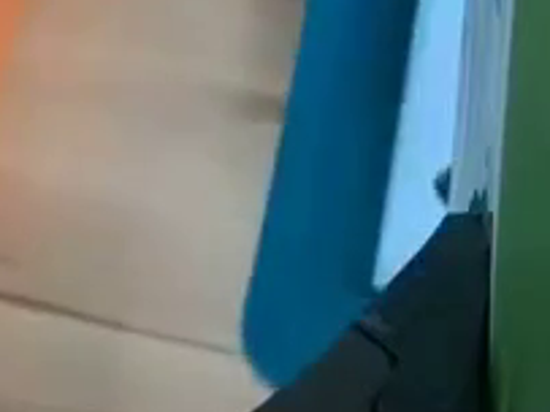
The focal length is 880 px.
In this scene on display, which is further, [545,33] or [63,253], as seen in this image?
[63,253]

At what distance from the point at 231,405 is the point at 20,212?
0.095 metres

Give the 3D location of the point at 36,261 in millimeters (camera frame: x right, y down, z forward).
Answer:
(-76, 17, 319)

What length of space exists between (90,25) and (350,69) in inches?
4.51

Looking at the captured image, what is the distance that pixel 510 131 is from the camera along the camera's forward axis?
0.212 feet

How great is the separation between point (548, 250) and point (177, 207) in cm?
24.2

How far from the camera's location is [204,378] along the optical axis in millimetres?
309

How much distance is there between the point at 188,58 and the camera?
11.63 inches

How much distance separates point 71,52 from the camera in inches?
12.04

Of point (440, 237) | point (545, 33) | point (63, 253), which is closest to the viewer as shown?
point (545, 33)

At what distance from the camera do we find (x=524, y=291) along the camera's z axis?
6.9 cm

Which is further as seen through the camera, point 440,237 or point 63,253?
point 63,253

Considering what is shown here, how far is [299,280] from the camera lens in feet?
0.758

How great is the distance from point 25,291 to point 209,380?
0.069 m

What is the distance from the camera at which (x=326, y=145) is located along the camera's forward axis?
227 mm

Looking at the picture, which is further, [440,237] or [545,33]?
[440,237]

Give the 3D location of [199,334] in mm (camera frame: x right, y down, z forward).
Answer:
(-23, 42, 307)

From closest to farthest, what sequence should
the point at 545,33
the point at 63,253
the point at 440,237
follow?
the point at 545,33, the point at 440,237, the point at 63,253

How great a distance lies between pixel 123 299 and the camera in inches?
12.32

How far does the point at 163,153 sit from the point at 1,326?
82 millimetres

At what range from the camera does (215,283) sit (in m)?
0.303

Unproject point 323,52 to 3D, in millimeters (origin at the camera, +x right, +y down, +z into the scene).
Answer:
(13, -38, 222)

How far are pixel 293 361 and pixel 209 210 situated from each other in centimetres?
8.2
